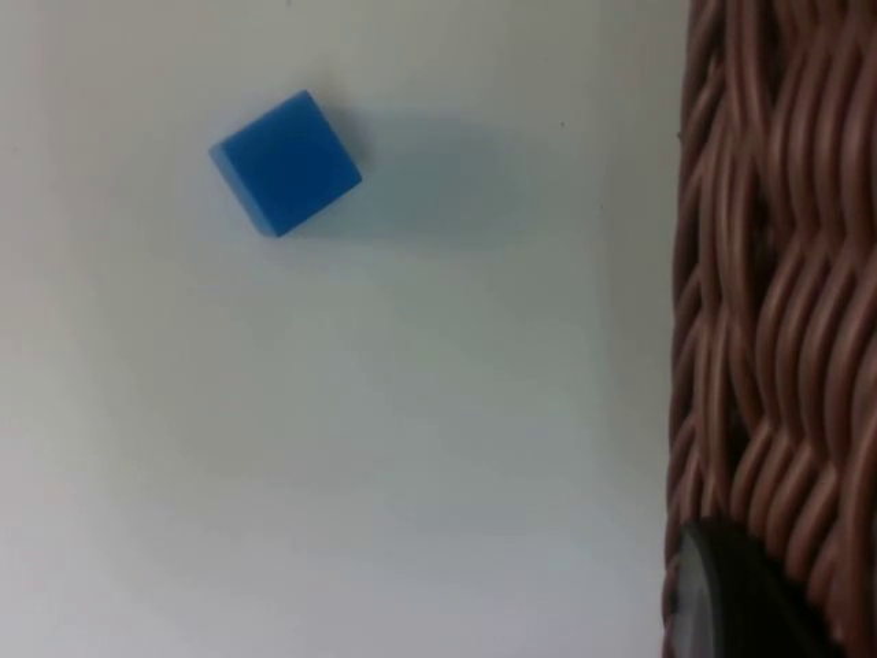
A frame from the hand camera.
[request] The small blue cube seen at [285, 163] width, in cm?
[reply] 3.5 centimetres
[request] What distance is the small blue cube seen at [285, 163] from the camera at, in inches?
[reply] 9.5 inches
